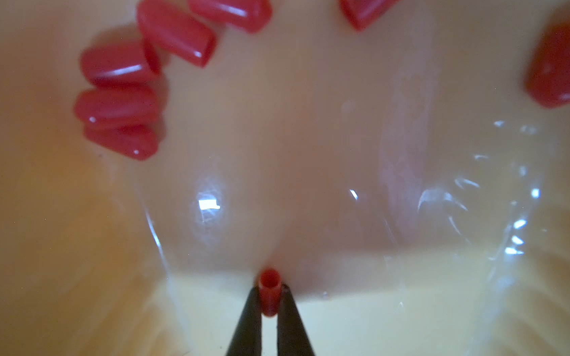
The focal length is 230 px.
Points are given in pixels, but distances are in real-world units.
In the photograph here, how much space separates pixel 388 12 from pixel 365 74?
1.4 cm

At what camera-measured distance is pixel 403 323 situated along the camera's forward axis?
106 mm

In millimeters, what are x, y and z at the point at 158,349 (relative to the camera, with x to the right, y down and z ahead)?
(-54, 68, 95)

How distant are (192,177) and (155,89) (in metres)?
0.027

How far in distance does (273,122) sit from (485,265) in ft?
0.309

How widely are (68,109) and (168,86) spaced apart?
0.086 feet

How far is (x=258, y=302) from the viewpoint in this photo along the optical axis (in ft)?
0.282

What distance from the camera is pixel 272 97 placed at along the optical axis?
64 millimetres

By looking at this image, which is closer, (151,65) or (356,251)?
(151,65)

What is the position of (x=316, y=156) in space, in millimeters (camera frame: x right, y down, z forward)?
(10, -7, 72)

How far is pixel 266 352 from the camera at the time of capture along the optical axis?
112mm

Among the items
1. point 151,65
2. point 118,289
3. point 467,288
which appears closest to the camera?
point 151,65

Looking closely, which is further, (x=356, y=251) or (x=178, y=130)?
(x=356, y=251)

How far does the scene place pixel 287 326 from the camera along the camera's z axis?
0.241 feet

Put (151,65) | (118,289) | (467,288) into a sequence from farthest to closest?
(467,288)
(118,289)
(151,65)

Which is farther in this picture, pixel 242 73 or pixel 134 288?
pixel 134 288

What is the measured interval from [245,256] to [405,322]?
0.250ft

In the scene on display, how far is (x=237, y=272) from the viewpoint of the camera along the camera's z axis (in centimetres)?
9.1

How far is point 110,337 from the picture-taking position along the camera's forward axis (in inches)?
2.82

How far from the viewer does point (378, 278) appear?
95 millimetres

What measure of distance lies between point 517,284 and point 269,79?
0.113m

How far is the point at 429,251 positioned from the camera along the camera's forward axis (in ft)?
0.294

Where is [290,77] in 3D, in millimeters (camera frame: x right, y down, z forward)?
(1, -26, 62)
